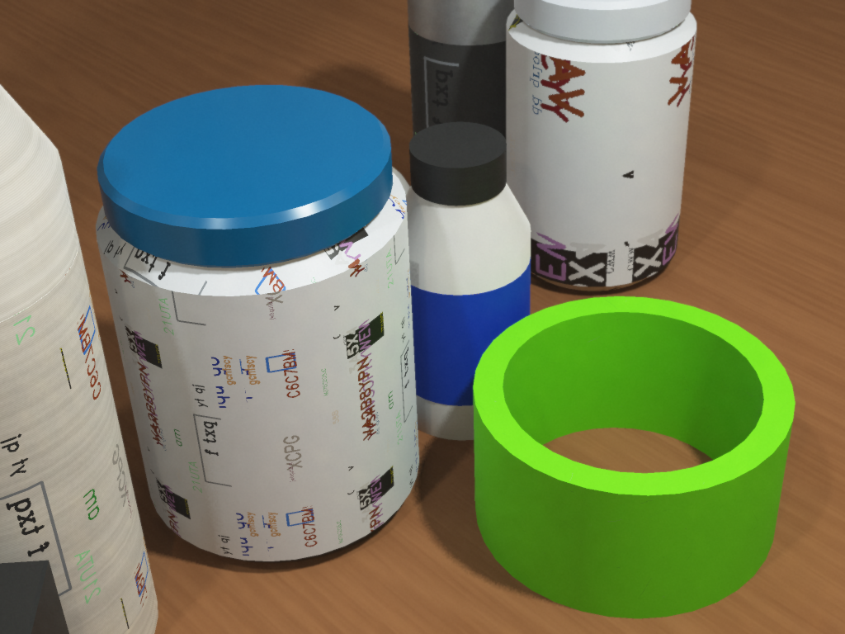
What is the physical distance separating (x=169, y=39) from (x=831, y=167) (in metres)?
0.361

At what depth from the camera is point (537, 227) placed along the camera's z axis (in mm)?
504

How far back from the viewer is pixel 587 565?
0.373 meters

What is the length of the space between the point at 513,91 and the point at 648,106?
0.050 metres

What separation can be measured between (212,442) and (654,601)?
13.3cm

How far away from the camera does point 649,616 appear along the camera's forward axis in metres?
0.381

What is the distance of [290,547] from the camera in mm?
394

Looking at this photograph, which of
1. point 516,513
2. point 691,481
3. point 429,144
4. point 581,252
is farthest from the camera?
point 581,252

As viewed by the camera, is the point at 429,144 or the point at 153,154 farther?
the point at 429,144

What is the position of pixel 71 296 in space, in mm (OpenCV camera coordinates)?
(-82, -5, 311)

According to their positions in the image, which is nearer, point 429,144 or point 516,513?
point 516,513

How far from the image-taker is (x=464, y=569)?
40.0 cm

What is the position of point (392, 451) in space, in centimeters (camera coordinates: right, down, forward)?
(-0.9, 4.0, 39.8)

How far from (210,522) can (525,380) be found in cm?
10.7

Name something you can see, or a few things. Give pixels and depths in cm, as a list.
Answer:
- bottle (461, 266): 40.8 cm

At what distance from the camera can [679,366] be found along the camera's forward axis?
0.428 m

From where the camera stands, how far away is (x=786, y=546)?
403mm

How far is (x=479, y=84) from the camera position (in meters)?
0.526
